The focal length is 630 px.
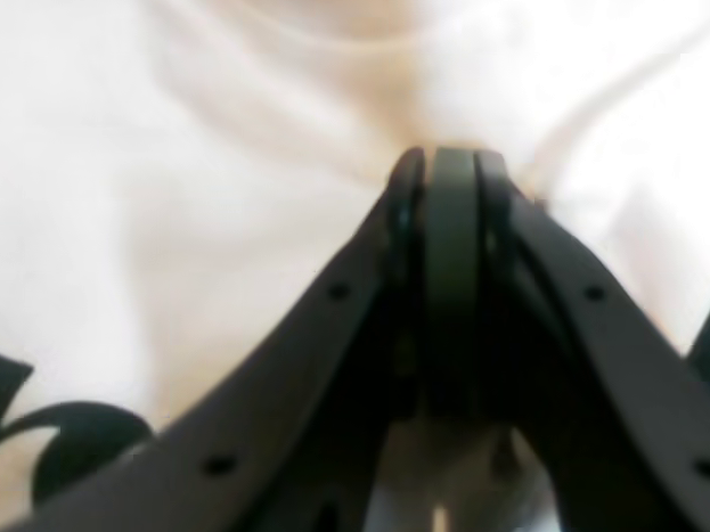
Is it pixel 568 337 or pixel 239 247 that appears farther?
pixel 239 247

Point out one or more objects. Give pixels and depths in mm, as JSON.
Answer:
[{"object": "T-shirt", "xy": [131, 178], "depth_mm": 142}]

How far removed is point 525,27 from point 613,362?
7.5 centimetres

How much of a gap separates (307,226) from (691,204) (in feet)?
0.25

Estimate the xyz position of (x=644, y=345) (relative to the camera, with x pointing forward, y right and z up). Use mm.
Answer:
(68, 34, -9)

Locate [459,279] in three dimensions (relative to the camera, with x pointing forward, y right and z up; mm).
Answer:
(92, 16, -2)

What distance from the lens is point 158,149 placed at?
0.462ft

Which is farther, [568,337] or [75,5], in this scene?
[75,5]

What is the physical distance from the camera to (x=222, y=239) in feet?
0.45

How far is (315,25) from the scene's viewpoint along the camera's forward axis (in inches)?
5.08

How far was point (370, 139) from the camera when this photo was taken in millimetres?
127

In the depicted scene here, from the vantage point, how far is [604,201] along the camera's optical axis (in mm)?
109

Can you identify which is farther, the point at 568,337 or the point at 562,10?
the point at 562,10

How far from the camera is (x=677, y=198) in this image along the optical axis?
0.11 m

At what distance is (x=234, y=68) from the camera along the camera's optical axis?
0.14 meters

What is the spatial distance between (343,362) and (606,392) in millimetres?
30

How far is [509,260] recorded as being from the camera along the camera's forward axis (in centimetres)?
8.8
